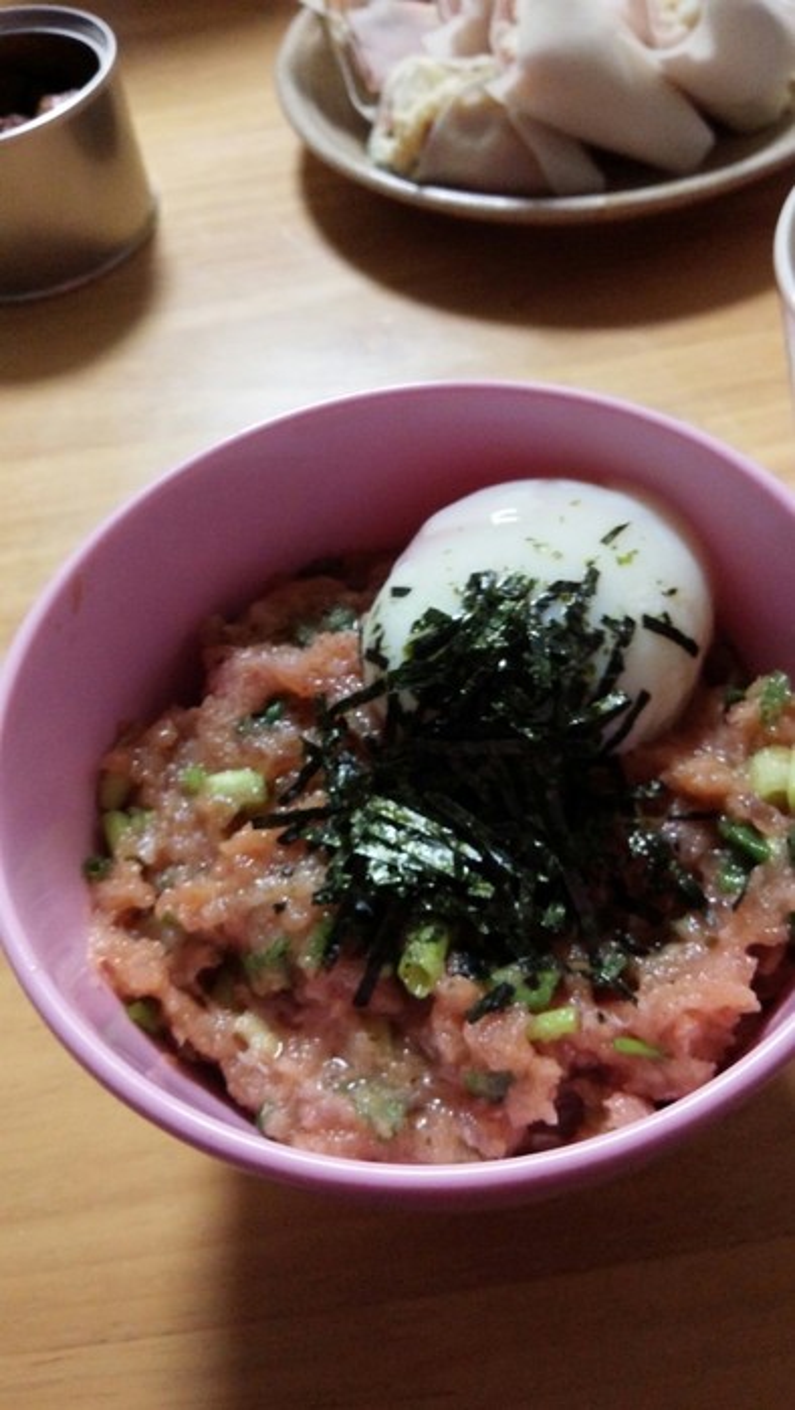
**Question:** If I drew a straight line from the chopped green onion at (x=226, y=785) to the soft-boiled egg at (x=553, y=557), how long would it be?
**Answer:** 61 mm

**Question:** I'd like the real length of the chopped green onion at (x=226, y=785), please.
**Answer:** 13 mm

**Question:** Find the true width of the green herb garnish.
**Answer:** 63 mm

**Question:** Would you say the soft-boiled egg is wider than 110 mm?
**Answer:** no

